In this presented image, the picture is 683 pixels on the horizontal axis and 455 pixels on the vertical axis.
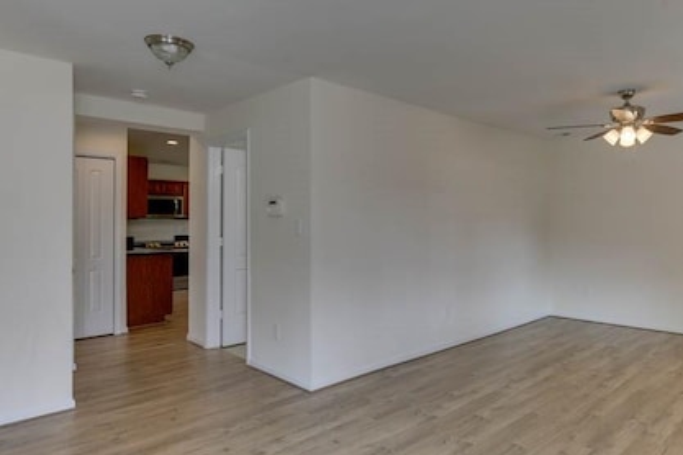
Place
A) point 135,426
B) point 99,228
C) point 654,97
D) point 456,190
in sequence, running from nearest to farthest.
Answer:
point 135,426, point 654,97, point 456,190, point 99,228

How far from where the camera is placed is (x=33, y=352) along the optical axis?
3.64 meters

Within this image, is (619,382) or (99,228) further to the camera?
(99,228)

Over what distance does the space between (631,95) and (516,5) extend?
223 cm

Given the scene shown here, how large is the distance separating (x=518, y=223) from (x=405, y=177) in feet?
7.09

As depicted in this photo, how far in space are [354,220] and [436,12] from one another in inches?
79.2

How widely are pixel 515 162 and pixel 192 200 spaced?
383cm

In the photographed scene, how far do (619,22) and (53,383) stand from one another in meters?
4.33

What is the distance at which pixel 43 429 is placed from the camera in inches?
136

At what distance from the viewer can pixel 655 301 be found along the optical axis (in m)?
5.47

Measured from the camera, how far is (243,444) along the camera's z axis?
308cm

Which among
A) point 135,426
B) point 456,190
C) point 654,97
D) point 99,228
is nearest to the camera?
point 135,426

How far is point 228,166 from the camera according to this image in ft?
17.8

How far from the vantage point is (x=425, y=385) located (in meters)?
3.97

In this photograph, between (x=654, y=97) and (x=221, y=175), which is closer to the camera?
(x=654, y=97)

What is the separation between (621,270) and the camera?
227 inches

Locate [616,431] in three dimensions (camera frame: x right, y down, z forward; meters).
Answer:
(1.77, 1.31, 2.97)

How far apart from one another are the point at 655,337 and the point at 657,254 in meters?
1.00

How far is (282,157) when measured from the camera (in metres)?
4.19

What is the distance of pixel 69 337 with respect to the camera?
376 cm

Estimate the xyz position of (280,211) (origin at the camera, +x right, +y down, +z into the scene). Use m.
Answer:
(-0.49, -0.14, 4.22)

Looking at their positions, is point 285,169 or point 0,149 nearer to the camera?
point 0,149

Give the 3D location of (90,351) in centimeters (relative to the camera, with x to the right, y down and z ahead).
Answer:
(-251, 126, 542)
